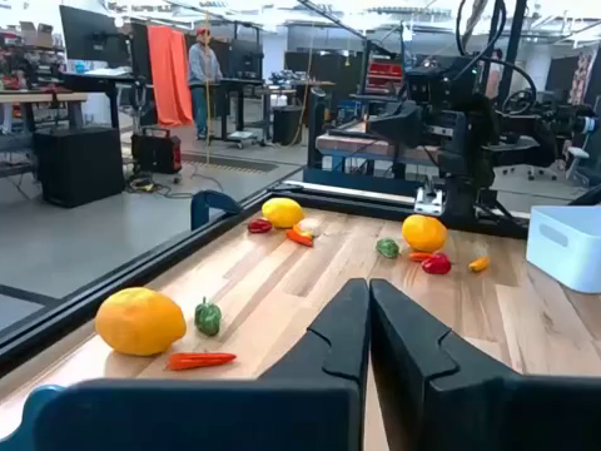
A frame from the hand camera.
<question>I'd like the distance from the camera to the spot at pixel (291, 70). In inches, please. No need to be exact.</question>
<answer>about 203 in</answer>
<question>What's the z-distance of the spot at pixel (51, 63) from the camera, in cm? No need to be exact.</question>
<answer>about 372 cm</answer>
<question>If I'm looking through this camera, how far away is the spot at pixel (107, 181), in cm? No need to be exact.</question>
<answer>about 370 cm</answer>
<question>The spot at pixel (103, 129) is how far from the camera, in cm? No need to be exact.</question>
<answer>about 359 cm</answer>
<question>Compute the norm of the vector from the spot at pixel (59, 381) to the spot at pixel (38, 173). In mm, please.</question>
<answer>about 3782 mm</answer>
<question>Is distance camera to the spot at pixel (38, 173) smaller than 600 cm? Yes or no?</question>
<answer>yes</answer>
